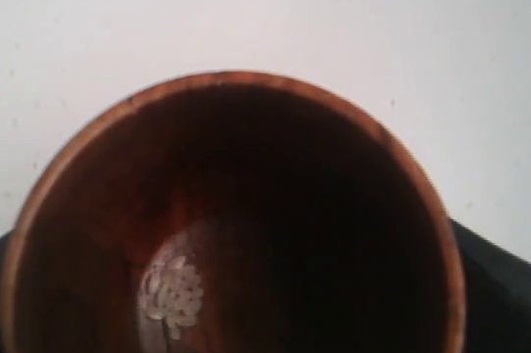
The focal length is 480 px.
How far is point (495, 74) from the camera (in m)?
0.349
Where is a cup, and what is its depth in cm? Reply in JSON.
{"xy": [228, 233], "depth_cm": 13.9}
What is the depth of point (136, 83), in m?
0.327
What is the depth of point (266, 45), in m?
0.346
